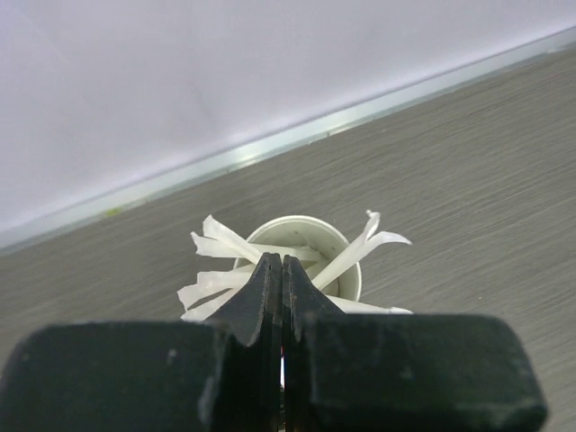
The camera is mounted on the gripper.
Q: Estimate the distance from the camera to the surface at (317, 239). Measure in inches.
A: About 13.4 in.
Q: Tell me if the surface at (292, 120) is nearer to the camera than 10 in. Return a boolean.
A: False
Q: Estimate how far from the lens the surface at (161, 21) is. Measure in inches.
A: Estimated at 10.8 in.
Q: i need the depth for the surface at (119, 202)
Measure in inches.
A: It's 18.4 in away.
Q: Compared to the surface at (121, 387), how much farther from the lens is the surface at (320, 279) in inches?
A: About 10.8 in.
